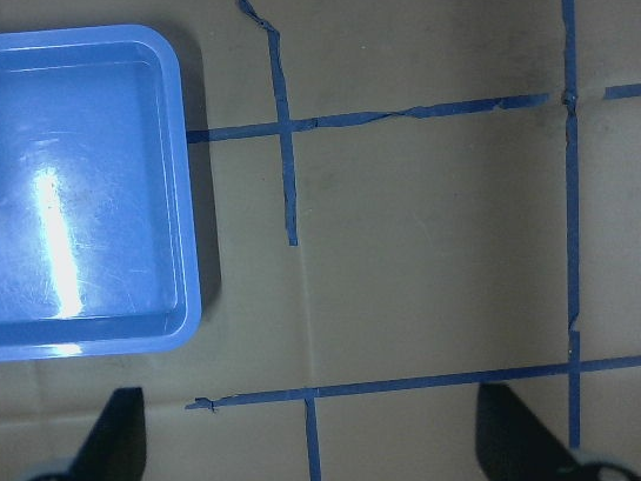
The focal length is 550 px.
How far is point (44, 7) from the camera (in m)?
0.445
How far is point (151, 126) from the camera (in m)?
0.458
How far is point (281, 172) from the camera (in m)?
0.463
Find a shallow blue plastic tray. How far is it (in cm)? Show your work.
Pixel: (41, 224)
Opposite edges: (26, 33), (45, 356)
Size in pixels = √((45 - 26)² + (356 - 33)²) = 324 px
Physical size ≈ 26.2 cm
Depth = focal length × physical size / size in pixels = 550 × 26.2 / 324 = 44.5 cm
